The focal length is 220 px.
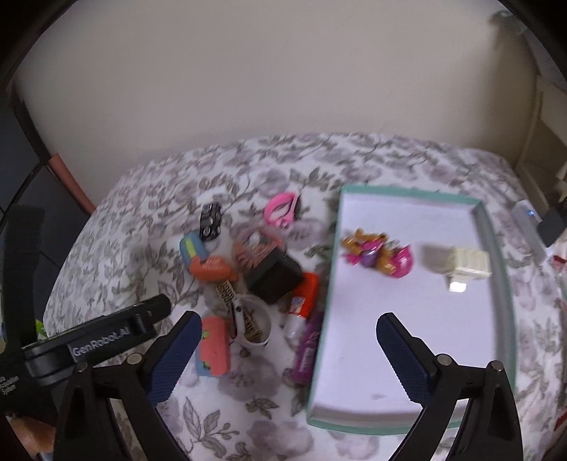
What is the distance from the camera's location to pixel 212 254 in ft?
1.03

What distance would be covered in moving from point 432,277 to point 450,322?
2.35 inches

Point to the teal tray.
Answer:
(496,270)

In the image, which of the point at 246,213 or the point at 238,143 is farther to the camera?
the point at 238,143

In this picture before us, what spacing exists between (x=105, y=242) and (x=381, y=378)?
2.129 feet

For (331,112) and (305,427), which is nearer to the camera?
(305,427)

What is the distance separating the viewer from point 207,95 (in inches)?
17.24

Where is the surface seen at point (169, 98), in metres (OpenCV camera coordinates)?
(-0.344, -0.443, 0.452)

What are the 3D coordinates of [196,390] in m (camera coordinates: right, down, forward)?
(-0.108, 0.168, 0.205)

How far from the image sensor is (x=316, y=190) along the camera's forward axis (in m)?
0.34

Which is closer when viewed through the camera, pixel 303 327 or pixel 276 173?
pixel 303 327

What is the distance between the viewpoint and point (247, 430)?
0.17 meters

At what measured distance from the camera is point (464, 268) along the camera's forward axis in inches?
6.68

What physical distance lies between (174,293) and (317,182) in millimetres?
289

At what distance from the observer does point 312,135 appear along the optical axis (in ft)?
1.48

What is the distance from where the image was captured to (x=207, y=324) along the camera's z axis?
23.1 centimetres

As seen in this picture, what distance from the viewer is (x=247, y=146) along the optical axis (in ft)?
1.59

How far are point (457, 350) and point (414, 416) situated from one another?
0.09m
